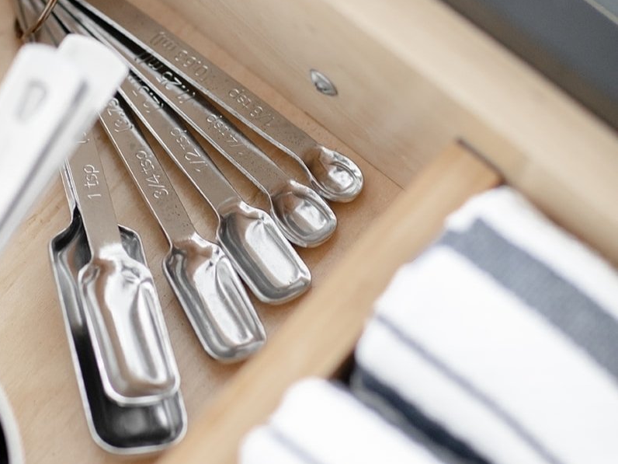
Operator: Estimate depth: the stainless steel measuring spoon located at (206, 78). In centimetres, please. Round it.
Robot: 48
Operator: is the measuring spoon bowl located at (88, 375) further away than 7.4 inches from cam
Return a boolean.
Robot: true
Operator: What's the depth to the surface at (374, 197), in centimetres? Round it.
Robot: 47
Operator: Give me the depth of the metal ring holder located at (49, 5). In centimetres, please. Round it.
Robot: 48
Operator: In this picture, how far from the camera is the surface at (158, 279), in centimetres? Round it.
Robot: 46
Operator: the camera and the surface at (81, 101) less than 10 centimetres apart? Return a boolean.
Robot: false
